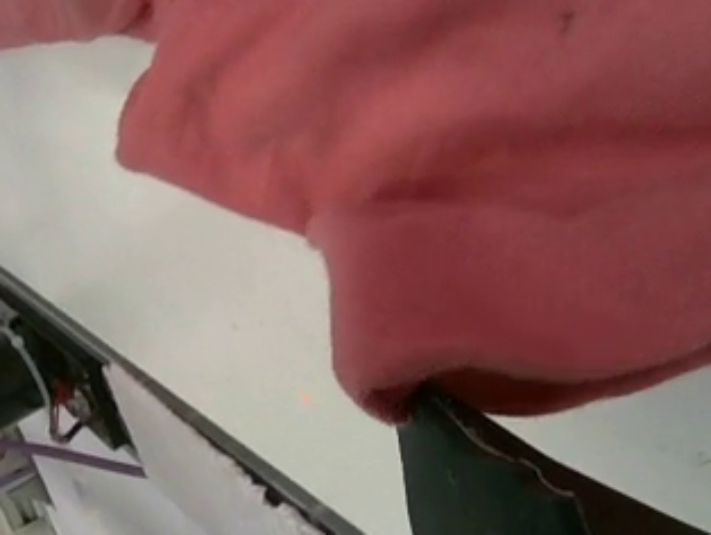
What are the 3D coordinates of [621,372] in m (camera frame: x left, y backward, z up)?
(-0.041, -0.147, -0.017)

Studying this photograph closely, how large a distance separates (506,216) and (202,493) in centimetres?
33.0

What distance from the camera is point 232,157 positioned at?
23.0cm

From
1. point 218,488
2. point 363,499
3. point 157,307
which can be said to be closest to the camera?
point 363,499

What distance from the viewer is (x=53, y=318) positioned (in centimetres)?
55.0

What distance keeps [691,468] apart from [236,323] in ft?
0.584

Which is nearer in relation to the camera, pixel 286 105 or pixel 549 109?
pixel 549 109

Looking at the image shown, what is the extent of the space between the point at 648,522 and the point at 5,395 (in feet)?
1.763

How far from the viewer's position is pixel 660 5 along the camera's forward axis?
132 mm

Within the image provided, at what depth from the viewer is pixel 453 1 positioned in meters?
0.161

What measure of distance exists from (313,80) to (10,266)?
1.466ft

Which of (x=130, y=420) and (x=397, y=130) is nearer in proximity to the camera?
(x=397, y=130)

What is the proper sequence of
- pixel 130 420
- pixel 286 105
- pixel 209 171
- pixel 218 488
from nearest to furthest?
pixel 286 105 < pixel 209 171 < pixel 218 488 < pixel 130 420

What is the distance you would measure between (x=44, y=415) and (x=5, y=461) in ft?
0.745

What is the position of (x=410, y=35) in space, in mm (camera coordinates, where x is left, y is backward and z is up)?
(-10, -172, 44)

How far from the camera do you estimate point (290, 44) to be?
0.201 meters

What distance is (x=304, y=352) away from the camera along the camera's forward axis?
0.294 m

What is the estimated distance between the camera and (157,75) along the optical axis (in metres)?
0.234

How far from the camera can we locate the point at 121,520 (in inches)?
26.83

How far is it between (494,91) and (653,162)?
30 millimetres

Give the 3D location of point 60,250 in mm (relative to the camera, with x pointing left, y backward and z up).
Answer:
(160, -465, 9)

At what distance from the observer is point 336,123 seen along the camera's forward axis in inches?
7.91

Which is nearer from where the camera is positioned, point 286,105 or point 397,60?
point 397,60
